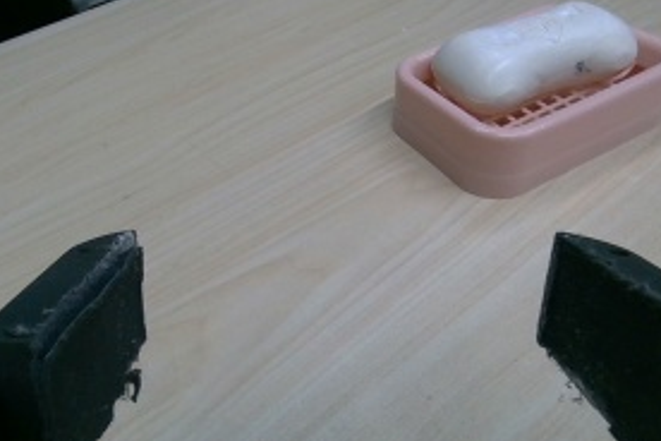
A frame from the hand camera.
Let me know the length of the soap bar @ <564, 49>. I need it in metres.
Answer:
0.093 m
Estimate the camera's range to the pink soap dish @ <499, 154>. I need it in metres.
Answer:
0.224 m
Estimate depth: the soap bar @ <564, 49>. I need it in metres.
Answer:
0.237 m
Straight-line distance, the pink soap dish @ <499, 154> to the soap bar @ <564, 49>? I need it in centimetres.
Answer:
6.2 cm
